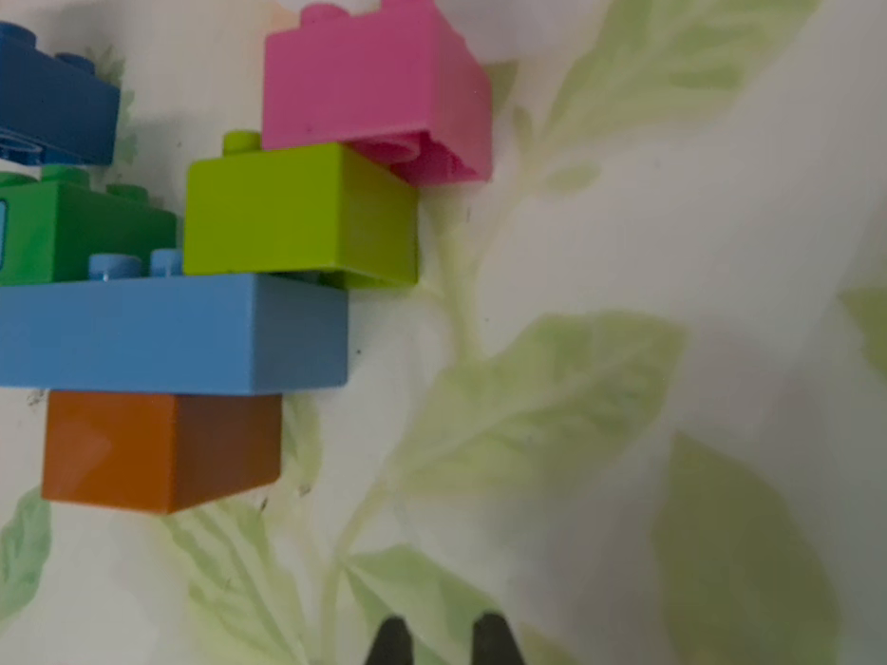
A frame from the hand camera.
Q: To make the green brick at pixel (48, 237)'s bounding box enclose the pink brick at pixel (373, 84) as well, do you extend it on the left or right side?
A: right
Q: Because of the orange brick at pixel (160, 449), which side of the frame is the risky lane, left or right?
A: left
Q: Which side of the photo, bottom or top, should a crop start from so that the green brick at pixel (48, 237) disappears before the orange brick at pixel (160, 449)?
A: top
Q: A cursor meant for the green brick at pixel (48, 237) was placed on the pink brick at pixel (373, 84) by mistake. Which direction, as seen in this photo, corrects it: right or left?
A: left
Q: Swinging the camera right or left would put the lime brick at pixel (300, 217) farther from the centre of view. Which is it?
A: right
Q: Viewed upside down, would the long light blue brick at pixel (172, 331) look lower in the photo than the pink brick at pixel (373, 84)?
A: no
